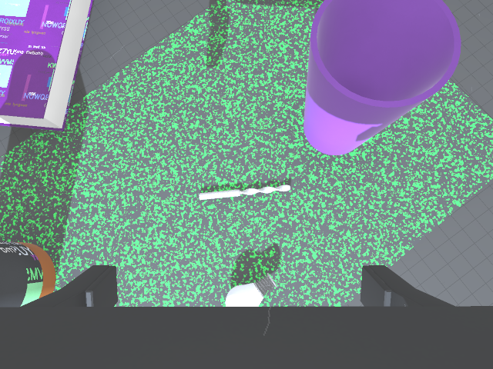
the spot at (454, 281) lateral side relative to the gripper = right
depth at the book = 0.257 metres
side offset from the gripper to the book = left by 0.152 metres
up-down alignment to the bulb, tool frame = down by 0.044 metres
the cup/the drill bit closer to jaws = the drill bit
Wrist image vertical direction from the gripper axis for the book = up
